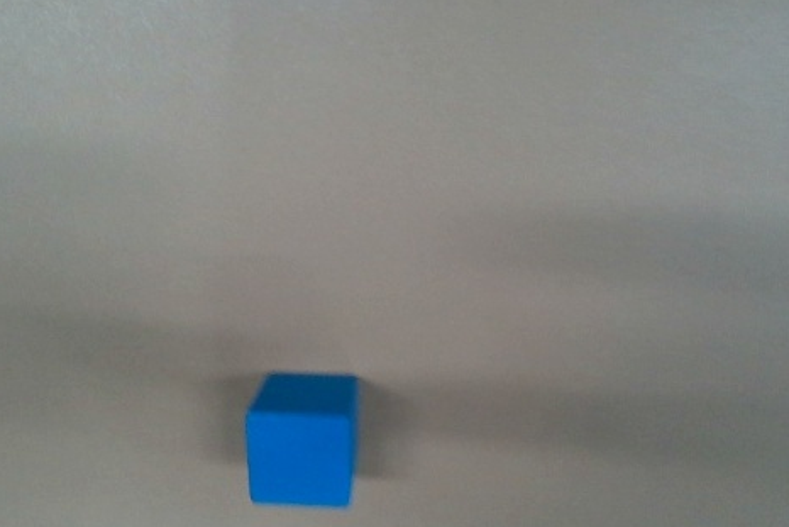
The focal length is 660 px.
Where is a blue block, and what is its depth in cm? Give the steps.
Position in the image: (303, 439)
Endpoints: (297, 506), (304, 374)
Span in the image = sqrt((304 - 297)**2 + (506 - 374)**2) = 132 px
True span ~ 6.6 cm
Depth = focal length * true span / span in the image = 660 * 6.6 / 132 = 33.0 cm
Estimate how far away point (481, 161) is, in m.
0.305
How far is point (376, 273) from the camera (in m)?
0.326
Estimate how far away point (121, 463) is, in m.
0.372
